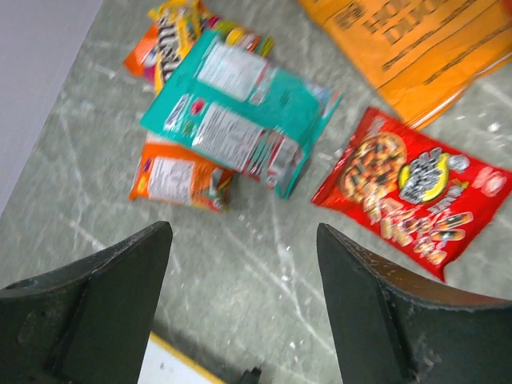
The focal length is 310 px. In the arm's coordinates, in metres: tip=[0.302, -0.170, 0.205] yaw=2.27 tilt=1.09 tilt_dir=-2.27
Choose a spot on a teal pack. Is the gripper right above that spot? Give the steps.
Teal pack: pixel (240, 120)
Where the gripper would land: (317, 245)
Error right in the picture ≈ -0.066 m
Error up in the picture ≈ 0.126 m
Picture right, in the arm's axes = (cos(yaw), sin(yaw)) = (cos(2.27), sin(2.27)) = (-0.644, 0.765)
Picture up, in the arm's axes = (-sin(yaw), cos(yaw)) = (-0.765, -0.644)
Move = error right · picture right + error up · picture up = -0.066 · (-0.644, 0.765) + 0.126 · (-0.765, -0.644) = (-0.054, -0.132) m
New position = tip + move = (0.302, -0.170) + (-0.054, -0.132) = (0.248, -0.302) m
Length of the move = √((-0.054)² + (-0.132)²) = 0.143 m
Lined up (within 0.02 m)? 0.143 ≥ 0.02, so no
